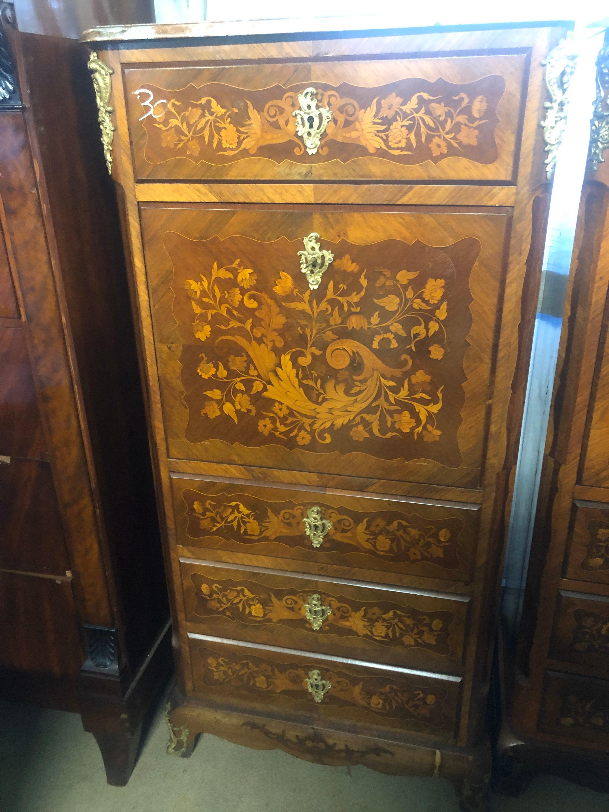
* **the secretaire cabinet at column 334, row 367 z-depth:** 1.35 meters
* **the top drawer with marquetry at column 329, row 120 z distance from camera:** 1.22 meters
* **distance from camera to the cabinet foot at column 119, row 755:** 1.72 meters
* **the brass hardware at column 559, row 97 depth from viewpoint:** 1.15 meters
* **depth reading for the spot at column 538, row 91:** 1.15 meters
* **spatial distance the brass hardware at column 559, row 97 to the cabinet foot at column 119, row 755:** 1.54 meters
